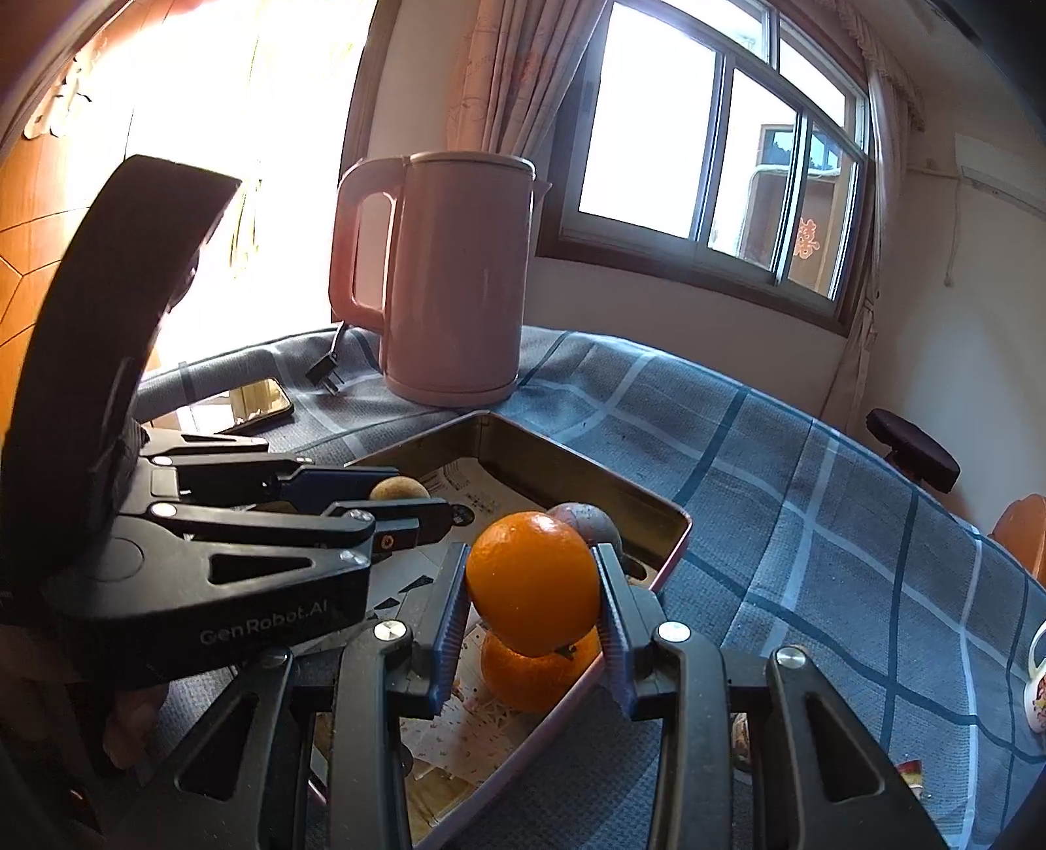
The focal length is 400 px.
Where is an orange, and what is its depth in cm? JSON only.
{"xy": [531, 579], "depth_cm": 9.4}
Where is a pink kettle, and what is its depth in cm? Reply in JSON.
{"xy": [448, 323], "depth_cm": 33.2}
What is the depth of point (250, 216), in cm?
158.3
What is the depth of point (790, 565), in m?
0.220
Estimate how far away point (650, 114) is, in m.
0.928
